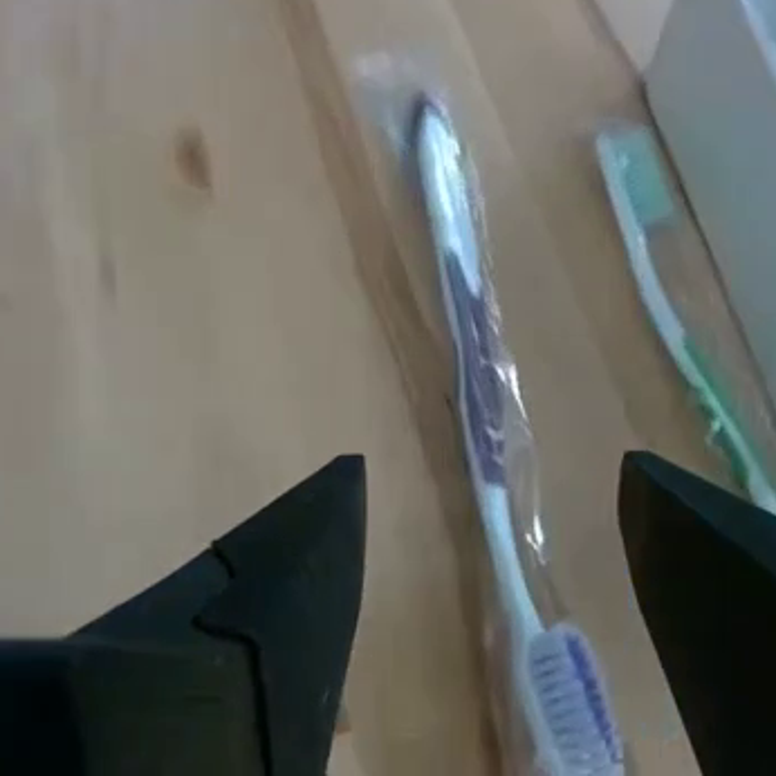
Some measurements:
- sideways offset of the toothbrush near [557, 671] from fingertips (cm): 1.4 right
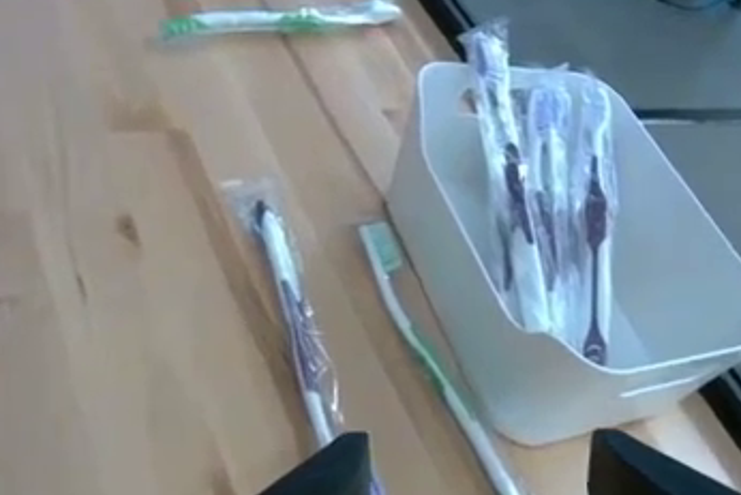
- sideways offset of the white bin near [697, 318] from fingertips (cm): 13.4 right
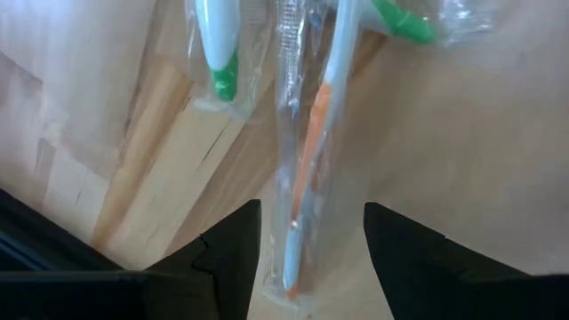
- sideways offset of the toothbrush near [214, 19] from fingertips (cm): 2.9 left
